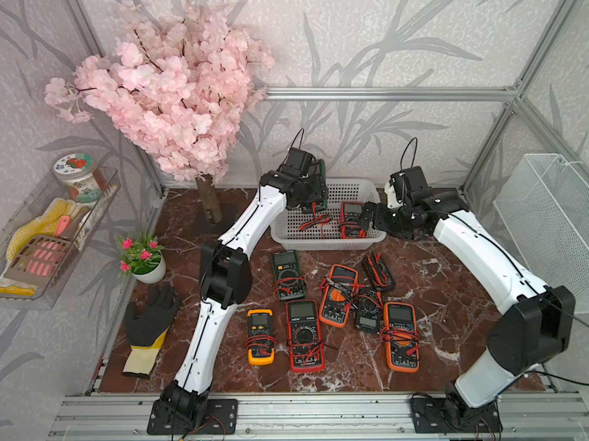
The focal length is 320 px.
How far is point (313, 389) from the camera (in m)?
0.792
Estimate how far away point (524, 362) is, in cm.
45.7
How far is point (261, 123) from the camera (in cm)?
106.2
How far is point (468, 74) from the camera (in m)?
0.948
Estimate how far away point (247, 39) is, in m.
0.737
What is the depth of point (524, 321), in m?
0.432
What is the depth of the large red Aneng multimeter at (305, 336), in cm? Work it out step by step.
Edge pixels: (289, 337), (321, 334)
Real span: about 8.5 cm
Apparent span = sqrt((321 - 289)^2 + (337 - 334)^2) = 32 px
Distance from the camera = focal length * real span / apparent span = 320 * 8.5 / 32 = 85.0 cm
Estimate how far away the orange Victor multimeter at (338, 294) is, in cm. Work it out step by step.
Edge pixels: (330, 324), (346, 264)
Real span: about 17.7 cm
Apparent span = sqrt((346 - 330)^2 + (324 - 264)^2) = 62 px
Distance from the camera = focal length * real span / apparent span = 320 * 17.7 / 62 = 91.4 cm
